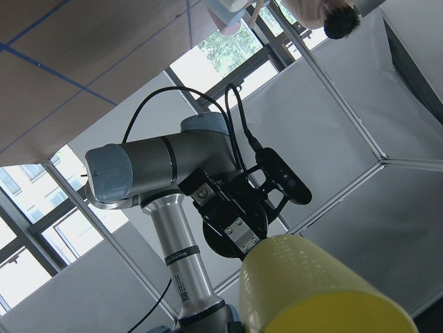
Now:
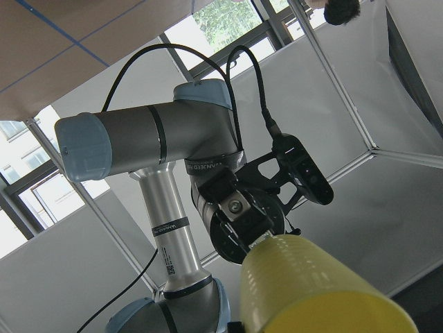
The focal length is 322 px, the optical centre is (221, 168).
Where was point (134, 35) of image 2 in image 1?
[138, 74]
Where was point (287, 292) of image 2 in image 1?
moved
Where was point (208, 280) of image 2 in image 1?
[221, 304]
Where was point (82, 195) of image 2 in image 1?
[100, 231]
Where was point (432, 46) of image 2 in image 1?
[434, 51]
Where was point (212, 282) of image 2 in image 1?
[226, 307]
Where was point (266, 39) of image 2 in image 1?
[269, 61]
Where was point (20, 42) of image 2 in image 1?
[31, 94]
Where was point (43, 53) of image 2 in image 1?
[53, 101]
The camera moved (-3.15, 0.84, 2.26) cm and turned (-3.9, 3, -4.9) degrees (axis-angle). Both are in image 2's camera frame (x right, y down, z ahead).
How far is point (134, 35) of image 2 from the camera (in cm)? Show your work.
In image 1: (138, 74)
Lens distortion: small
Corrected for the turn = (138, 74) rotated by (3.9, -3, 4.9) degrees = (127, 40)
Disparity in x = 127 − 134 = -7 px, too small to triangulate
Depth ≈ 112.5 cm
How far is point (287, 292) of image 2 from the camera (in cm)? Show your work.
In image 1: it moved, so can't triangulate
Depth ≈ 12.8 cm
